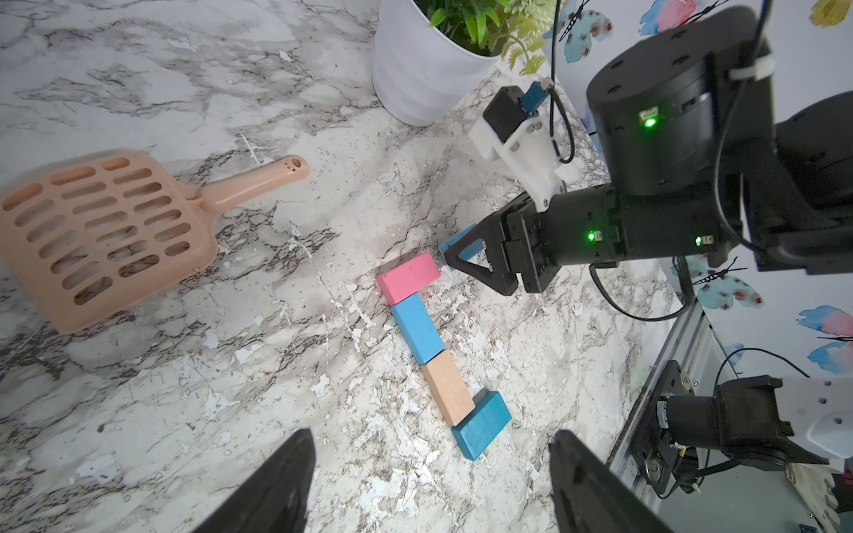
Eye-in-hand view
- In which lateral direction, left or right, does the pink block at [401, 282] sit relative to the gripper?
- left
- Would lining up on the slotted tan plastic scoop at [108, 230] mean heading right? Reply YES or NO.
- NO
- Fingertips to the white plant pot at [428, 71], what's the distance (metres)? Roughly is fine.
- 0.30 m
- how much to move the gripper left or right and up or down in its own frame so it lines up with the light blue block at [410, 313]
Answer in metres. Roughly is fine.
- 0.02 m to the left, then 0.07 m down
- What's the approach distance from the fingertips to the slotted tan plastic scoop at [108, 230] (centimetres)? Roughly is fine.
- 12 cm
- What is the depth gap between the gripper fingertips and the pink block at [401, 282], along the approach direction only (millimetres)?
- 190 mm
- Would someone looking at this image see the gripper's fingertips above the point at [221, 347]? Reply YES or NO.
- NO
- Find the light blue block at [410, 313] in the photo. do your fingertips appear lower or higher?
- lower
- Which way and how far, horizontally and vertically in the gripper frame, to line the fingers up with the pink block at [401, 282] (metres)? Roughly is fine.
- 0.03 m to the left, then 0.05 m down
